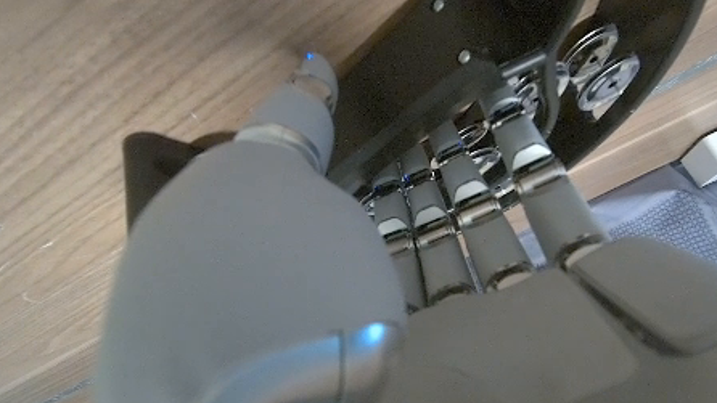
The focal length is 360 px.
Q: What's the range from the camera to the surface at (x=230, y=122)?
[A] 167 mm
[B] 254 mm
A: A
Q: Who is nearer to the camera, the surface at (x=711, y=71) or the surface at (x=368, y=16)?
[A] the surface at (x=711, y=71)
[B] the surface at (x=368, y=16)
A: B
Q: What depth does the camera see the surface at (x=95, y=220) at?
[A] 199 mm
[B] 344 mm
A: A
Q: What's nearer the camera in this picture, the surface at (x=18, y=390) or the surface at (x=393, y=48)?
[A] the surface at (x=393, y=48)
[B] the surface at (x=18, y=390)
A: A
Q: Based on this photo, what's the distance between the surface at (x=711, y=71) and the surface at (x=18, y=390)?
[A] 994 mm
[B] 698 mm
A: B
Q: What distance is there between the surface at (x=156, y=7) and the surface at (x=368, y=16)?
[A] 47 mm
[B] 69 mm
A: B
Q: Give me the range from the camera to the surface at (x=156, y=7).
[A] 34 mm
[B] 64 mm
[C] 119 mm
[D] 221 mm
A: C
